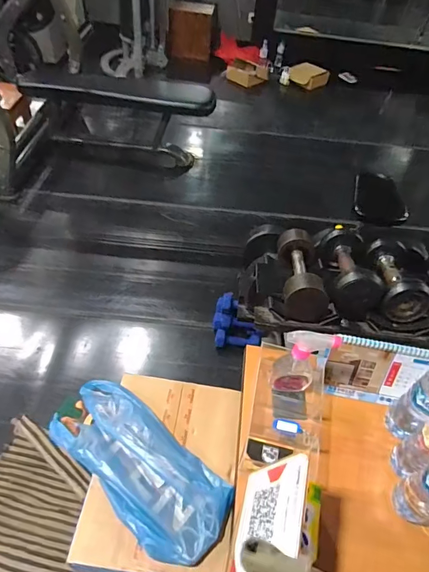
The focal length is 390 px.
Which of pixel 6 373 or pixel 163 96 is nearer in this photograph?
pixel 6 373

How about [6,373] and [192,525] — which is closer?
[192,525]

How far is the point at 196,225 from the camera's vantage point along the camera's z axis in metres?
2.582

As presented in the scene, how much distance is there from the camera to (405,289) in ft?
2.767

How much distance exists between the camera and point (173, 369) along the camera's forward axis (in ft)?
6.244

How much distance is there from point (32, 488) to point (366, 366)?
1252 millimetres

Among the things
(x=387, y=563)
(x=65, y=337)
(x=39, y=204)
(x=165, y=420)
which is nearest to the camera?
(x=387, y=563)

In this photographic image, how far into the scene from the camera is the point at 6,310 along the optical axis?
78.98 inches

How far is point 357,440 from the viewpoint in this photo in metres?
0.778

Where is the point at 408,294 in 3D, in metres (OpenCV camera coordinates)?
(0.411, 0.018, 0.840)

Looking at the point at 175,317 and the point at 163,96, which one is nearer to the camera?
the point at 175,317

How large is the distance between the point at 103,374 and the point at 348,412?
1.272 metres

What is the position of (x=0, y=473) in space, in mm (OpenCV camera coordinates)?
(-774, 681, 1404)

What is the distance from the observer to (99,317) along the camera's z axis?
192.0cm

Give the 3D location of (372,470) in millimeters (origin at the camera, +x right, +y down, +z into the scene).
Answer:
(300, 349, 741)

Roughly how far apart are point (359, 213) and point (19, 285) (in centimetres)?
181.2

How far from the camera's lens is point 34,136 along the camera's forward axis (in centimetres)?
249.6

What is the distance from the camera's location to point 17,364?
1.749 meters

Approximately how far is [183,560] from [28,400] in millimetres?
1279

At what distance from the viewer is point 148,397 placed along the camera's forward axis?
33.89 inches

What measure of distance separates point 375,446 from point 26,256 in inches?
86.17

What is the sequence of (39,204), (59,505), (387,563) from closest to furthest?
(387,563), (59,505), (39,204)

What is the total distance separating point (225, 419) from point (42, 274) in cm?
174.7
